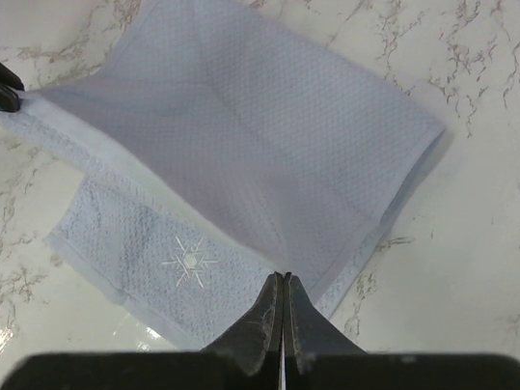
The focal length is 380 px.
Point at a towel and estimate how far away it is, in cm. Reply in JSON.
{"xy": [242, 154], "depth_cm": 27.3}
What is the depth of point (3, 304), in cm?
32.2
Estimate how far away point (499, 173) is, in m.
0.265
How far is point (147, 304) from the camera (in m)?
0.300
